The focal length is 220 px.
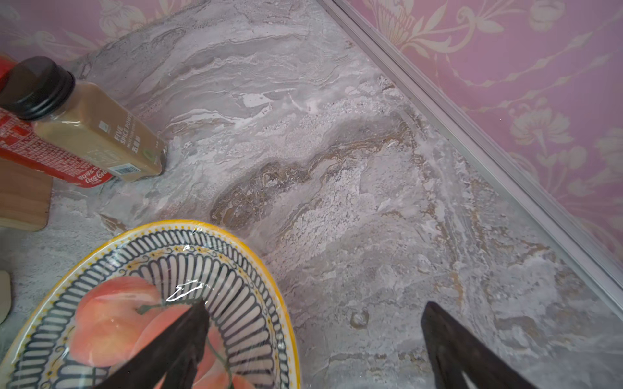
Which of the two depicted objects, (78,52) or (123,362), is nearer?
(123,362)

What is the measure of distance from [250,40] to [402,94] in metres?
0.22

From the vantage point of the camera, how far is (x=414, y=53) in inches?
11.41

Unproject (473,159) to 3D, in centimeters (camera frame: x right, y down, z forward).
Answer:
(15.0, -2.7, 20.3)

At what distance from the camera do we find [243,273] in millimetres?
168

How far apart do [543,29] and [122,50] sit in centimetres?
50.3

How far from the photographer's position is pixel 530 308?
15.3cm

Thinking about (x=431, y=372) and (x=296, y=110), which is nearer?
(x=431, y=372)

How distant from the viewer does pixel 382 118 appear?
22.6 cm

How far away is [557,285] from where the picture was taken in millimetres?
156

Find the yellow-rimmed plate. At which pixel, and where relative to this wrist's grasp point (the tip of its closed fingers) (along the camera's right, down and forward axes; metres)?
(236, 269), offset (-0.060, 0.008, 0.078)

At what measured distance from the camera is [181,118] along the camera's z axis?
0.26m

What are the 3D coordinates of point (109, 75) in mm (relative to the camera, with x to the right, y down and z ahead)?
(-290, -154, 311)

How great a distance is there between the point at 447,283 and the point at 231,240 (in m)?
0.17

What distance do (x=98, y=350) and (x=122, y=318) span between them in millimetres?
18

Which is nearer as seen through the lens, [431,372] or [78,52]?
[431,372]

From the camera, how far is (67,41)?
0.33 meters

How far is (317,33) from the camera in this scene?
28.8 centimetres
